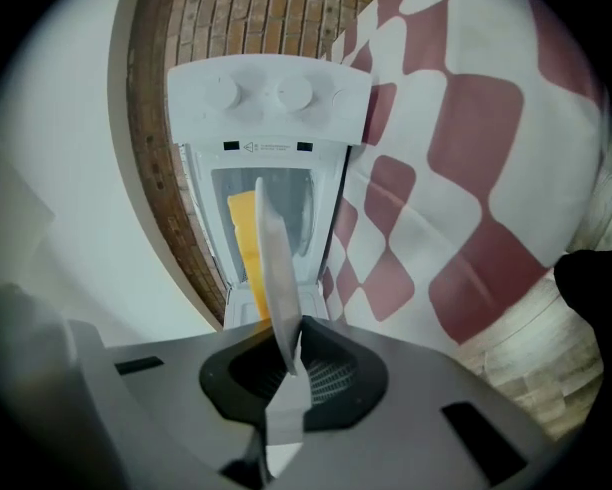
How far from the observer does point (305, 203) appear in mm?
368

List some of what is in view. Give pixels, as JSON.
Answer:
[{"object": "microwave", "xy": [266, 100]}, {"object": "food", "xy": [243, 240]}, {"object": "plate", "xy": [274, 260]}]

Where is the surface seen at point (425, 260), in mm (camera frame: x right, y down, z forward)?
(107, 14, 116)

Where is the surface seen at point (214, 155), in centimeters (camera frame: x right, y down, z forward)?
(-13.0, -12.9, 17.8)

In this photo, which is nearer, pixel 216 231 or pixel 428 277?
pixel 428 277

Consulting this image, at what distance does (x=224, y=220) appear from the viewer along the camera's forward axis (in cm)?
26.0

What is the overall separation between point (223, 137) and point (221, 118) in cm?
2.4

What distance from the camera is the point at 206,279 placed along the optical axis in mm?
860

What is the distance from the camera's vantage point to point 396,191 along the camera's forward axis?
144mm

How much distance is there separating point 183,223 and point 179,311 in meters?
0.697

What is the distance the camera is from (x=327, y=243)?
353 mm

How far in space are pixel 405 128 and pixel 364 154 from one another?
2.98 inches

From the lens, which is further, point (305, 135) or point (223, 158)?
point (223, 158)

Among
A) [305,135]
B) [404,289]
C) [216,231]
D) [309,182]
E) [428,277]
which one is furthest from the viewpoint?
[309,182]

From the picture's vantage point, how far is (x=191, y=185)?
0.199 m

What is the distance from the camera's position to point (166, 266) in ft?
1.899

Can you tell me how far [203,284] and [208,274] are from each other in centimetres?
13.1

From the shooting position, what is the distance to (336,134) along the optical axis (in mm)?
165
